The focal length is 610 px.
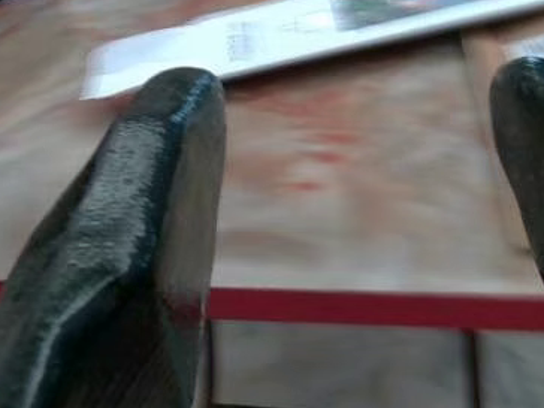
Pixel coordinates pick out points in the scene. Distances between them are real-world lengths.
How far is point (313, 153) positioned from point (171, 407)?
253 mm

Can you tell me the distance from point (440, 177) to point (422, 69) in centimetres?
10.0

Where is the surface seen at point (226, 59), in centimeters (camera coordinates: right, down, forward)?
(-3.0, -9.5, 38.9)

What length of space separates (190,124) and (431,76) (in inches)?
11.57

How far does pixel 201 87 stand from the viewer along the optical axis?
0.275 ft

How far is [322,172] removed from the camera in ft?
0.991

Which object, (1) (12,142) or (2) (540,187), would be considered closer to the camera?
(2) (540,187)

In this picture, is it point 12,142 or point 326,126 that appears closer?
point 326,126

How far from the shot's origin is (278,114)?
0.348 metres

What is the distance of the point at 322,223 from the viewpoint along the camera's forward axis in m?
0.273

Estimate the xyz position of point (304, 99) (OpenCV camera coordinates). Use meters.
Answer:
(0.019, -0.062, 0.354)

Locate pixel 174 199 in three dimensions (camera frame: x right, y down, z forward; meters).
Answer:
(-0.010, -0.001, 0.064)

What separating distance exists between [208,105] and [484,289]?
167 mm

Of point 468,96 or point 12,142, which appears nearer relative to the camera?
point 468,96

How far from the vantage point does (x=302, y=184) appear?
298 millimetres

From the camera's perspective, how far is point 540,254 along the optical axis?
85 millimetres

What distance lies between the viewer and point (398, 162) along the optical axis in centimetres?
29.4

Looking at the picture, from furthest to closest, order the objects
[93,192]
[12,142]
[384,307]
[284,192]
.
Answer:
[12,142]
[284,192]
[384,307]
[93,192]

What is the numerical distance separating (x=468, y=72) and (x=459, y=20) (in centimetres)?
3.9

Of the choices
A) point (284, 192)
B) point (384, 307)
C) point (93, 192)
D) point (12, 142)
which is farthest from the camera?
point (12, 142)

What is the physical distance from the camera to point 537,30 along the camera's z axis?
0.329 meters

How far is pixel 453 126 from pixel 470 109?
1.6 cm

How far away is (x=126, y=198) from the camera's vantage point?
0.203 ft
